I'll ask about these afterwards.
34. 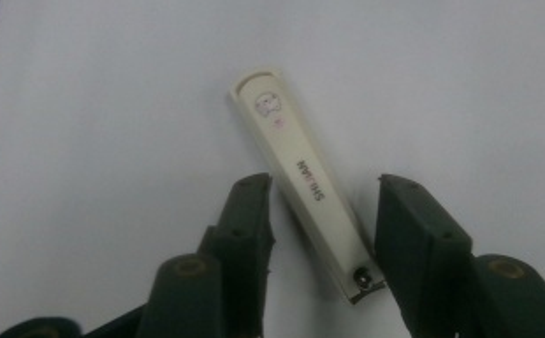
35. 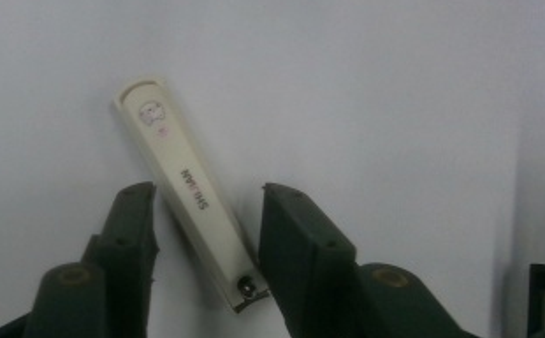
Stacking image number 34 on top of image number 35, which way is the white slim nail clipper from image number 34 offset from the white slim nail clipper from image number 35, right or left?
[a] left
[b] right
[b] right

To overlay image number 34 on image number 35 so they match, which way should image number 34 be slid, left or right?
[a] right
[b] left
[b] left

